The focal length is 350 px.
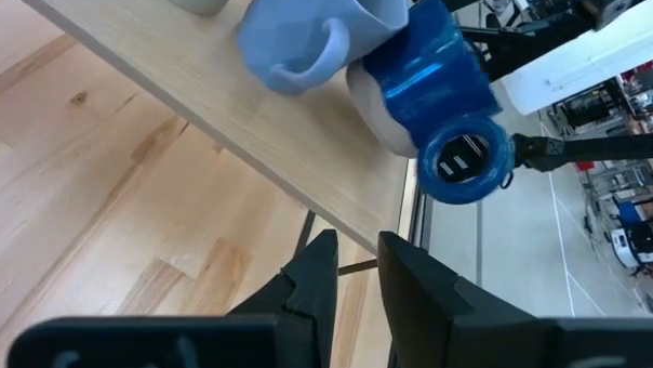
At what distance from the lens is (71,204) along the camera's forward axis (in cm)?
28.8

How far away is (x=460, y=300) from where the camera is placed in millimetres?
63

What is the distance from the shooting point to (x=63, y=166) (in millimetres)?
293

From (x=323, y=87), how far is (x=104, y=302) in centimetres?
25.6

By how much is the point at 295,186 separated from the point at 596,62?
400.4cm

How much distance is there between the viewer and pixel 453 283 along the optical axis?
71 millimetres

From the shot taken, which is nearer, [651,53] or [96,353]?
[96,353]

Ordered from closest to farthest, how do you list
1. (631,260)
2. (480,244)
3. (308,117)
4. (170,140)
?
1. (308,117)
2. (170,140)
3. (480,244)
4. (631,260)

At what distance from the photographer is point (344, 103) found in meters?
0.33

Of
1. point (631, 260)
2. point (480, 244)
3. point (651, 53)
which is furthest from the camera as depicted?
point (631, 260)

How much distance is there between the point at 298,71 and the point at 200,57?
2.58 inches

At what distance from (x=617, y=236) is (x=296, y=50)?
4.88m

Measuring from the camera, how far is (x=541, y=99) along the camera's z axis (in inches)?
139.13

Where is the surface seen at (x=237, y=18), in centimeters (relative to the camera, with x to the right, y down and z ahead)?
(-6.8, -12.6, 26.6)

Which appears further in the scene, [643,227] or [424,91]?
[643,227]

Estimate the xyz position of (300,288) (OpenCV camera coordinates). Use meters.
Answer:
(-0.005, 0.020, 0.068)

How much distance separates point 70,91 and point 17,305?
188 mm

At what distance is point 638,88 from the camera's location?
3.29 metres

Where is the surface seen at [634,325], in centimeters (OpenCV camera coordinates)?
(3.1, 1.4, 3.5)

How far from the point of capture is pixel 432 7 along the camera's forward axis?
237 millimetres

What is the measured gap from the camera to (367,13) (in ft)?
0.65

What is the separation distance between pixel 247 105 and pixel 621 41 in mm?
4017

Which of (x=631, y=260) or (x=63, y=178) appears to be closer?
(x=63, y=178)
